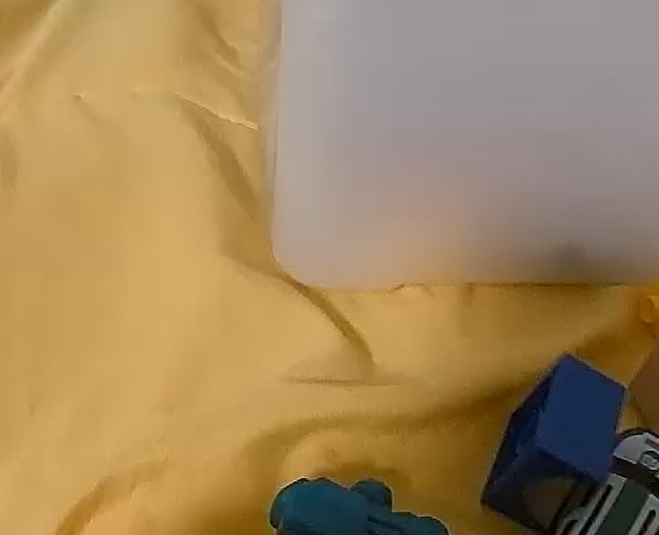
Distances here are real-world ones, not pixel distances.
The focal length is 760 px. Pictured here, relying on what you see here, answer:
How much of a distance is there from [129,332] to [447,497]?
3.60 inches

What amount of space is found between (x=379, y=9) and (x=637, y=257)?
120 millimetres

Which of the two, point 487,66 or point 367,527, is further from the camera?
point 487,66

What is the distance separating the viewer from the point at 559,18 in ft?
0.52

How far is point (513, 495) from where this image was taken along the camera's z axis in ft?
0.54

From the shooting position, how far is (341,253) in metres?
0.21

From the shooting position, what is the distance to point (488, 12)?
15.8cm

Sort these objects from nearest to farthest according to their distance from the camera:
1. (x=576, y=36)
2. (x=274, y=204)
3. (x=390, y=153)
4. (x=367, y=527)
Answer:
(x=367, y=527) → (x=576, y=36) → (x=390, y=153) → (x=274, y=204)

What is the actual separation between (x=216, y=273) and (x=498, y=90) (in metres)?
0.09

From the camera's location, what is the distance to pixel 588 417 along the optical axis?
16.1cm

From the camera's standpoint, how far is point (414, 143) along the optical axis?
0.19 meters

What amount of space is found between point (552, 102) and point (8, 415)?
0.15 metres

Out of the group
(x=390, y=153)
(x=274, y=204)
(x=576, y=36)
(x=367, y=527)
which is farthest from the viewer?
(x=274, y=204)

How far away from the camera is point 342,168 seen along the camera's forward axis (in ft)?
0.62

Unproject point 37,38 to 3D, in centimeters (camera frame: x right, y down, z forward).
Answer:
(-13.3, -10.7, 31.7)

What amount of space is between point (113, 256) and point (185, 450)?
7.2 cm

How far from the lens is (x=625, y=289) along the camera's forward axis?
0.23 m

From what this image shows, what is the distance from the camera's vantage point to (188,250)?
21.2 centimetres

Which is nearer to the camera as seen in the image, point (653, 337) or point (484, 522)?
point (484, 522)

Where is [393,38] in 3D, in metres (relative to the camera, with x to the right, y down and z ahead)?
(0.013, -0.051, 0.163)

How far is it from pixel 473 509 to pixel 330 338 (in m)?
0.06

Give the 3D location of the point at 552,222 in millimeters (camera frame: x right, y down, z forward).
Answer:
(63, -14, 209)
